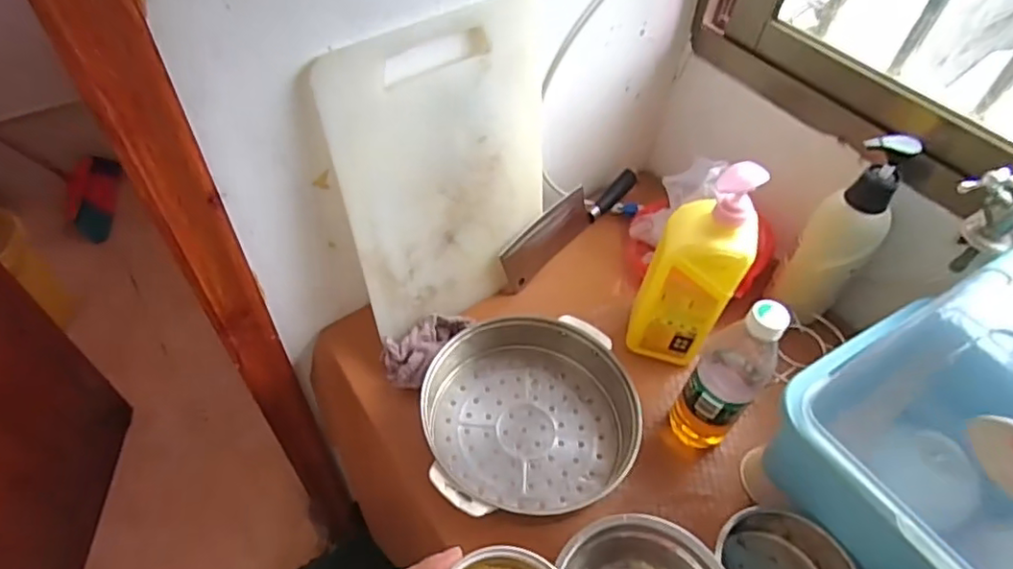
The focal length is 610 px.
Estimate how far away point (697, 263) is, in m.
0.646
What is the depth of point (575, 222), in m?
0.857
